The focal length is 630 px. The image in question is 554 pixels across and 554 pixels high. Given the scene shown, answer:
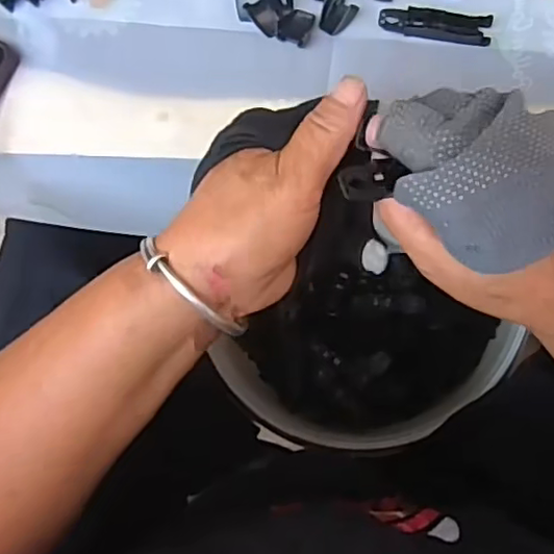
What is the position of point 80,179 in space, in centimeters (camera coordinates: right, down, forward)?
(-10.5, -5.8, 37.7)

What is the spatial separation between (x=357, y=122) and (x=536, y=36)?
5.99 inches

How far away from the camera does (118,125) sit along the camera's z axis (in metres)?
0.366

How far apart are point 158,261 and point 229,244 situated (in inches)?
1.18

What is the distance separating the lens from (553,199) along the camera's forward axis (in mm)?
235

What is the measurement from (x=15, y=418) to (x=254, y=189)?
0.416 feet

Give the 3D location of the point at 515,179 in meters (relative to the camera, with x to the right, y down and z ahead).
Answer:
(0.092, -0.038, 0.228)

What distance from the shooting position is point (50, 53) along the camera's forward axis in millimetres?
380

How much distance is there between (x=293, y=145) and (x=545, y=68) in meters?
0.172

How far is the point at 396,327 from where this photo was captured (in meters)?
0.583

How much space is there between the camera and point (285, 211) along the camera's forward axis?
0.261 meters

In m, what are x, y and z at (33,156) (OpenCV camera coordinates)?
(-0.130, -0.071, 0.380)

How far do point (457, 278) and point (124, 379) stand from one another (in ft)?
0.462

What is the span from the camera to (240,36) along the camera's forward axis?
36.4 cm

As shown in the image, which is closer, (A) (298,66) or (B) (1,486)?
(B) (1,486)

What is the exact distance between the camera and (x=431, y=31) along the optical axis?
34.1 centimetres

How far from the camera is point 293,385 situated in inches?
23.22

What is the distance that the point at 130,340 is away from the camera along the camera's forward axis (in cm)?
27.6

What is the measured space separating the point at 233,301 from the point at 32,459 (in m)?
0.093
